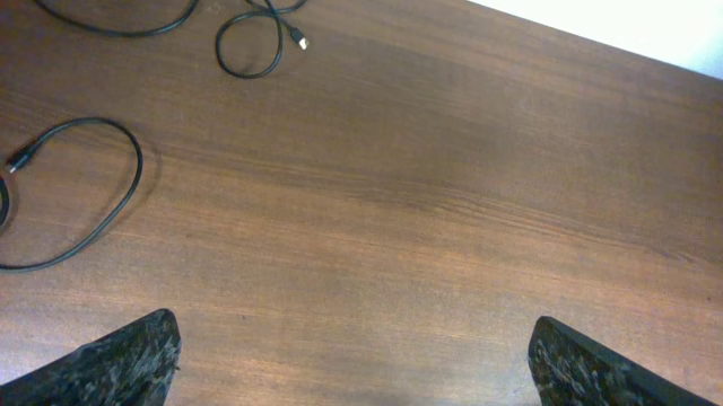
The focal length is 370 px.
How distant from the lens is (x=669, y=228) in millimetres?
640

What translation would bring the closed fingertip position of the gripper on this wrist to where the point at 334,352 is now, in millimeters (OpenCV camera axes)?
(-34, 152, 362)

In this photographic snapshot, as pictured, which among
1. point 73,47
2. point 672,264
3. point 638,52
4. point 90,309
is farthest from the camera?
point 638,52

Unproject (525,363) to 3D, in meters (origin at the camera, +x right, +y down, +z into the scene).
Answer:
(0.229, 0.225, 0.512)

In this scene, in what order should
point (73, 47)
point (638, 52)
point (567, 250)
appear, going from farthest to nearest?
1. point (638, 52)
2. point (567, 250)
3. point (73, 47)

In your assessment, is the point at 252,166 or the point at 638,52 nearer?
the point at 252,166

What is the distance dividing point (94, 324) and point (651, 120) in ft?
3.13

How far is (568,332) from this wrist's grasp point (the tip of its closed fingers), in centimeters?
5.0

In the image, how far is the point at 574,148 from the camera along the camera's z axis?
63.6 centimetres

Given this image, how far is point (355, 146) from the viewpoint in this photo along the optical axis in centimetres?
53.7

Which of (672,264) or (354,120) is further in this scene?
(672,264)

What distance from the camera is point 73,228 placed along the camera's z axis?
0.42 meters

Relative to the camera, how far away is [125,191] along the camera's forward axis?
447mm

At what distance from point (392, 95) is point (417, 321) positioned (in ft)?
1.12

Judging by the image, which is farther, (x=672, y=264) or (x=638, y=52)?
(x=638, y=52)

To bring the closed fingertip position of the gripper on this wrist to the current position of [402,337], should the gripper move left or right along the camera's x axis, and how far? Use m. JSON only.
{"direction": "right", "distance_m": 0.053}

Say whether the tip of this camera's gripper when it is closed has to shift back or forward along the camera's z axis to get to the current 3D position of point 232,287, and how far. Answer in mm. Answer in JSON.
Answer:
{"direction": "forward", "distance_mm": 353}

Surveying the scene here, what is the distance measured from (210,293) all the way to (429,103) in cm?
42.3

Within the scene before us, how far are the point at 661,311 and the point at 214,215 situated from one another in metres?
0.70

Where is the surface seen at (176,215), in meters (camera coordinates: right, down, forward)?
(-0.231, 0.015, 0.454)

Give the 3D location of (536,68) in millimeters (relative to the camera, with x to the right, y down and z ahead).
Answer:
(315, -247, 664)

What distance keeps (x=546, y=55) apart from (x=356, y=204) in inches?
18.76

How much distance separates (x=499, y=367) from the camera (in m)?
0.50

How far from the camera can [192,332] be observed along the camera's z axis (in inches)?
16.76

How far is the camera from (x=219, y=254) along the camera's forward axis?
45.4 centimetres

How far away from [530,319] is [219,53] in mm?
591

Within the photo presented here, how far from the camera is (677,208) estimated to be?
658mm
